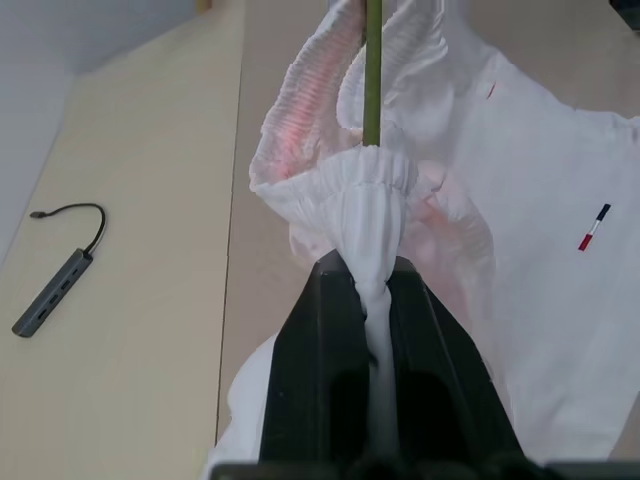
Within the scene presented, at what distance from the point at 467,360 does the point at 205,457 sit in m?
0.28

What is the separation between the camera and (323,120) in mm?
130

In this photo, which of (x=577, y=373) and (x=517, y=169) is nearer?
(x=577, y=373)

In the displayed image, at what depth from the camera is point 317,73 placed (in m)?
0.13

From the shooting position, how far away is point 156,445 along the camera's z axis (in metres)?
0.30

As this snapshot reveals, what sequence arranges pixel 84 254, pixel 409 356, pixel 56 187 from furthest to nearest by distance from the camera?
pixel 56 187, pixel 84 254, pixel 409 356

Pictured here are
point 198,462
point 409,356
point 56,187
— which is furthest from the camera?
point 56,187

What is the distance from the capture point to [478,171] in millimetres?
293

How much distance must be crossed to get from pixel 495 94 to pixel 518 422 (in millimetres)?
241

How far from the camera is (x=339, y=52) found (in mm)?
126

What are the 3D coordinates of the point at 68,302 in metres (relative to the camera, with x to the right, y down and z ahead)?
(-0.286, 0.073, 0.445)

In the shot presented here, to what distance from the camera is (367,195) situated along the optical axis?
0.258ft

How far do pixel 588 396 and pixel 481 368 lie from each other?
203mm

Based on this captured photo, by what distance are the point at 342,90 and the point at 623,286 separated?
21.0cm

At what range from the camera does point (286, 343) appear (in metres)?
0.06

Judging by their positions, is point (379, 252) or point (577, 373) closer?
point (379, 252)

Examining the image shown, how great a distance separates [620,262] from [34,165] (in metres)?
0.76

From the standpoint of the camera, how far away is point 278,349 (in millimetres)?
63

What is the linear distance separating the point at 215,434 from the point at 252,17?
0.55 metres

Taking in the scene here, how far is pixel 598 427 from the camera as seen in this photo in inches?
8.06

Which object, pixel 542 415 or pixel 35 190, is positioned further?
pixel 35 190

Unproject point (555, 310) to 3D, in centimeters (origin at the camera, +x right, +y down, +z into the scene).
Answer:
(14.2, 4.3, 23.6)

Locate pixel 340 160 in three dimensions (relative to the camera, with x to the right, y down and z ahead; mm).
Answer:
(4, -17, 84)
